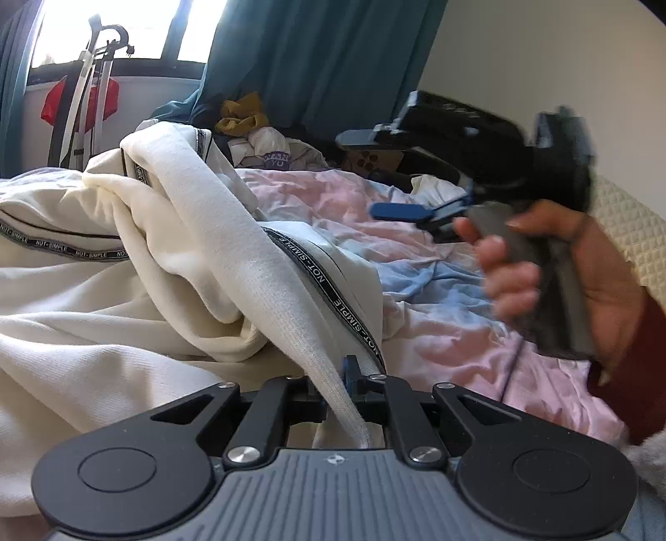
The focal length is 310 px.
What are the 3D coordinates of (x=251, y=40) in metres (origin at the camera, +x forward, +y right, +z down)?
(1.097, -0.394, -1.177)

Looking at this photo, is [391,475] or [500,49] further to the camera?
[500,49]

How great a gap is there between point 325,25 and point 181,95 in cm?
86.6

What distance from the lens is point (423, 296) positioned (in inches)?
16.99

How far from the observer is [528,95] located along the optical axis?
1241 mm

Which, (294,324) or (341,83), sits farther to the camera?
(341,83)

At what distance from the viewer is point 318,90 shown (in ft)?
4.95

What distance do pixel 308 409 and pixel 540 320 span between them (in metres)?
0.16

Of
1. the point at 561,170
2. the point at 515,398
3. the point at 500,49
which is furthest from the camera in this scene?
the point at 500,49

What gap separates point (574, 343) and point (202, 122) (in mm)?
1320

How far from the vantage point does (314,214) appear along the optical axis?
1.829 ft

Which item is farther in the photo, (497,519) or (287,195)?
(287,195)

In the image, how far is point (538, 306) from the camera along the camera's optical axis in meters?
0.17

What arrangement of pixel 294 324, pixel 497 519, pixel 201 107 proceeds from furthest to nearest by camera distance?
1. pixel 201 107
2. pixel 294 324
3. pixel 497 519

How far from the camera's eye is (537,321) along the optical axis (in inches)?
6.65

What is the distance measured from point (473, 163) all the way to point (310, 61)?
167.3cm

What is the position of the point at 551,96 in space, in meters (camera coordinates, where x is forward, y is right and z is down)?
(1.133, 1.179, -1.038)

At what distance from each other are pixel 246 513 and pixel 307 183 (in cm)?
62.7

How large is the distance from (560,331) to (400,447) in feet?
0.54

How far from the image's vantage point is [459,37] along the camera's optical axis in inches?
56.91

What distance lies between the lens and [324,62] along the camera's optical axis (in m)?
1.41

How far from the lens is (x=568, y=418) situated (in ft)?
0.94

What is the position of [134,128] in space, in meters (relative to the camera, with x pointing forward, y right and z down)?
(1.095, -0.938, -0.747)
